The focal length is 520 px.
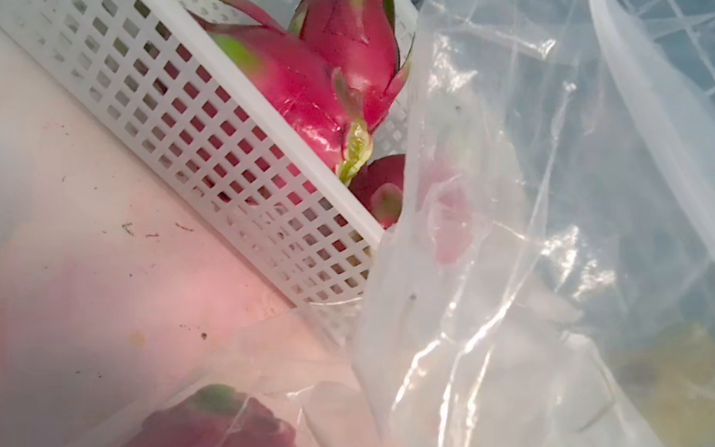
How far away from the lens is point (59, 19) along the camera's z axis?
0.257 metres

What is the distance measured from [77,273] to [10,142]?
65 mm

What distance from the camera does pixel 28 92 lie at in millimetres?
283

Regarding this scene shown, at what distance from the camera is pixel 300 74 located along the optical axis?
0.889ft

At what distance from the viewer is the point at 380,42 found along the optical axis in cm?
36.7

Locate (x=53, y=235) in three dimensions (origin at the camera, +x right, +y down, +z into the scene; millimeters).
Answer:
(-133, 5, 258)

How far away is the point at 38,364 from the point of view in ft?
0.753

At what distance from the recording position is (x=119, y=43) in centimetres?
25.0

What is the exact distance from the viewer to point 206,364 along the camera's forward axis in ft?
0.907

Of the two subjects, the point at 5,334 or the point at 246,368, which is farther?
the point at 246,368

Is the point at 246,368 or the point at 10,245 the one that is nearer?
the point at 10,245

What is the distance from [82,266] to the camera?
260 mm

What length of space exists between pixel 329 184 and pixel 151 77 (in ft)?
0.312

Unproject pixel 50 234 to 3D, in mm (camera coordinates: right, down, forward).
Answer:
(-134, 5, 257)

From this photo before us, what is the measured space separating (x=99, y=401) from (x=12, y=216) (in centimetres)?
8.4

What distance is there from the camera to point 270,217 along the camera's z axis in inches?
10.93

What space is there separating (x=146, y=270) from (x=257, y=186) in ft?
0.226

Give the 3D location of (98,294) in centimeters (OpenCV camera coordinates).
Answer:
(-11.4, 3.0, 25.9)

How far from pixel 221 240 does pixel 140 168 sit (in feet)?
0.183

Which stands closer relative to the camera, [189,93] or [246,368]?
[189,93]

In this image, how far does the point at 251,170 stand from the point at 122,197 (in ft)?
0.247
